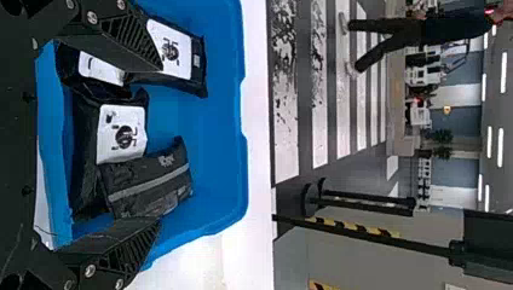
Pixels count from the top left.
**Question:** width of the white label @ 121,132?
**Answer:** The real-world width of the white label @ 121,132 is close to 1.9 inches.

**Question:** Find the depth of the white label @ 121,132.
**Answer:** The depth of the white label @ 121,132 is 10.4 inches.

